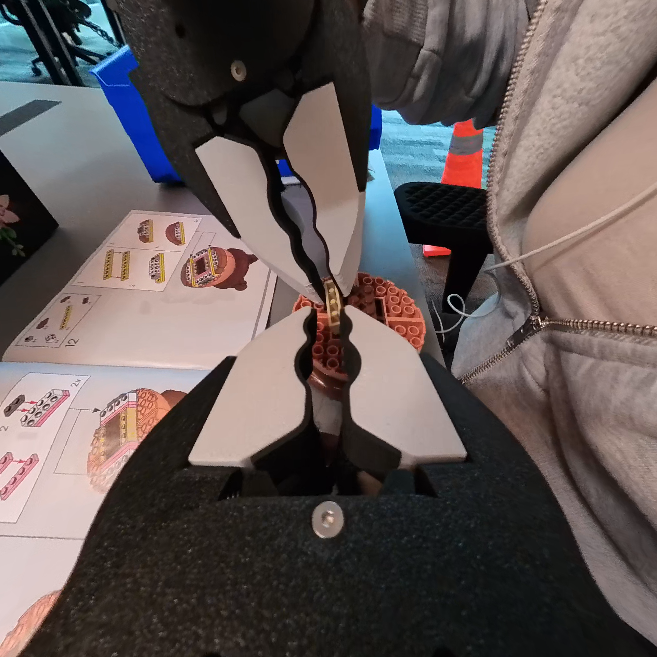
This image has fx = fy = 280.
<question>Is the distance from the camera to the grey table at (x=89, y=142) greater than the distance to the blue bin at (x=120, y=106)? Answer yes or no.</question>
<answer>yes</answer>
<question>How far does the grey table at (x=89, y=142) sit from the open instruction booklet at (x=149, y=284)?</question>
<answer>Just about 347mm.</answer>
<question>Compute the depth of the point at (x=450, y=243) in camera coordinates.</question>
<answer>It's 381mm away.</answer>
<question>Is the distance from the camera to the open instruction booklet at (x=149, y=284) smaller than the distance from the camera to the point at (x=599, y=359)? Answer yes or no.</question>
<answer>no</answer>
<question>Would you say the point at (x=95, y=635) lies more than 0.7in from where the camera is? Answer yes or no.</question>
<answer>yes</answer>
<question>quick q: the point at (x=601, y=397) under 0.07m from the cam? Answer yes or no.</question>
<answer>no</answer>
